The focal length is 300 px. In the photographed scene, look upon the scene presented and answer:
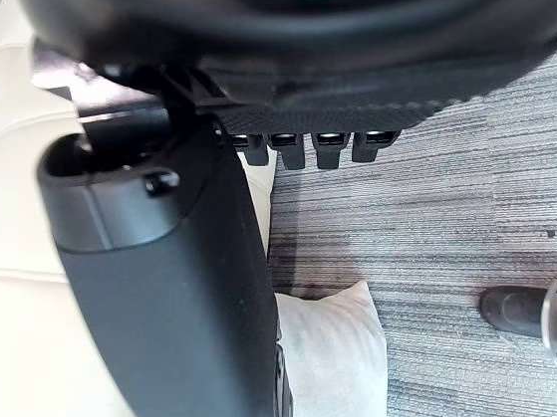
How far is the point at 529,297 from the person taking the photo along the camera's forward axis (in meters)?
0.392

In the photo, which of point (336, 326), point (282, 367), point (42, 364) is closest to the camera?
point (282, 367)

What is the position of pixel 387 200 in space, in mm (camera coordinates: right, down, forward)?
(216, -15, 582)

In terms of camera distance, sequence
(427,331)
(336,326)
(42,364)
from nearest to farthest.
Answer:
(42,364) < (336,326) < (427,331)

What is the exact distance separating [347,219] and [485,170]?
10.33 inches

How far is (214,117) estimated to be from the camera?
0.212 ft

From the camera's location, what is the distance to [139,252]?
4.7 centimetres

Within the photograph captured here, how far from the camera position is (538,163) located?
0.479 m

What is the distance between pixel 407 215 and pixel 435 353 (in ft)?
0.787

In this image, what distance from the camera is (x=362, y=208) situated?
1.973 feet

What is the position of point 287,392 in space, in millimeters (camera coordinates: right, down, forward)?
(3, 57, 93)

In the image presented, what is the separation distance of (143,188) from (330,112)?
0.047 m

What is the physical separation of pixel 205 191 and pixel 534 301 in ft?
1.635

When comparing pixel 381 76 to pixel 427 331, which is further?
pixel 427 331

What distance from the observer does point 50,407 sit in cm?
27.6

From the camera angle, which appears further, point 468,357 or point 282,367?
point 468,357

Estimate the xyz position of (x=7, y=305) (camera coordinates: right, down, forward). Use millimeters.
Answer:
(-273, 98, 314)

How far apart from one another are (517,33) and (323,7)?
0.029 metres

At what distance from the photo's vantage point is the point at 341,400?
0.349m

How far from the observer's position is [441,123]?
0.569 m

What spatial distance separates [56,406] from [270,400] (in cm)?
31.6

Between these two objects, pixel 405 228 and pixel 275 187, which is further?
pixel 275 187

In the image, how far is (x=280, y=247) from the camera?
26.28 inches
